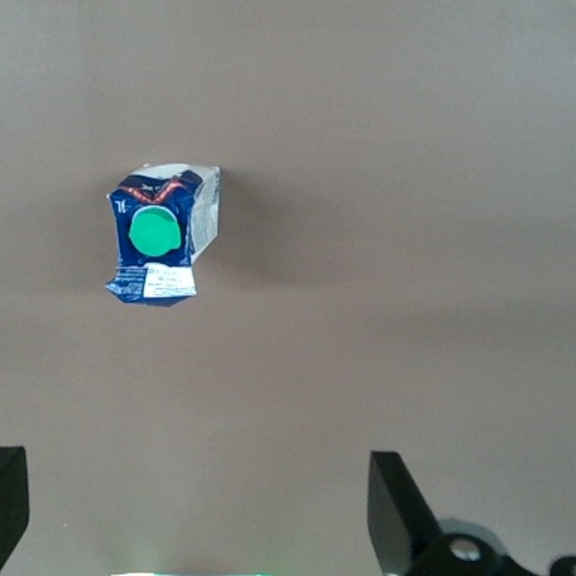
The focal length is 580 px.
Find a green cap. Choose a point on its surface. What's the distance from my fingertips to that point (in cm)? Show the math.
Where the fingertips would meet: pixel (204, 465), depth ≈ 16.4 cm
Green cap: pixel (156, 236), depth ≈ 38.9 cm
Forward = object depth - fingertip depth = 38.9 - 16.4 = 22.5 cm
Right of the fingertips ≈ -4.6 cm
Down from the fingertips ≈ -7.2 cm
Distance = √(forward² + right² + down²) = √(22.5² + (-4.6)² + (-7.2)²) = 24.1 cm
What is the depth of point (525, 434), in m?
0.64
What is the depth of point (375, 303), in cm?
60.1
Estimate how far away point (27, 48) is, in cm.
54.3
